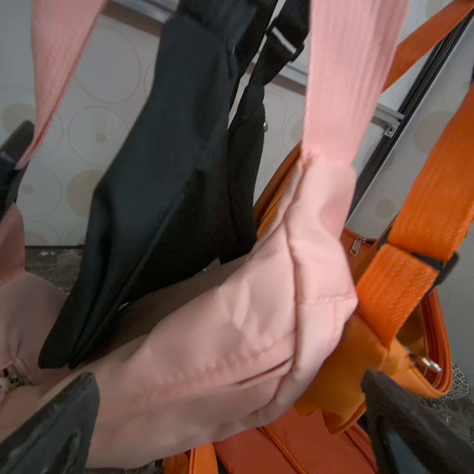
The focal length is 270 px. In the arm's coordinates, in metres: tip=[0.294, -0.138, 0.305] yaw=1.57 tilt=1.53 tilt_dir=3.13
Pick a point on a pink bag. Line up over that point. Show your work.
Pink bag: pixel (202, 348)
Where the gripper would land: (221, 403)
Error right in the picture: about -0.011 m
Error up in the picture: about 0.013 m
Picture right, in the arm's axes = (cos(yaw), sin(yaw)) = (cos(1.57), sin(1.57)) = (0.001, 1.000)
Picture up, in the arm's axes = (-sin(yaw), cos(yaw)) = (-1.000, 0.001)
Move = error right * picture right + error up * picture up = -0.011 * (0.001, 1.000) + 0.013 * (-1.000, 0.001) = (-0.013, -0.011) m
Goal = tip + move = (0.294, -0.138) + (-0.013, -0.011) = (0.281, -0.149) m
Length of the move = sqrt((-0.013)^2 + (-0.011)^2) = 0.017 m
Lined up already (within 0.02 m)? 0.017 < 0.02, so yes
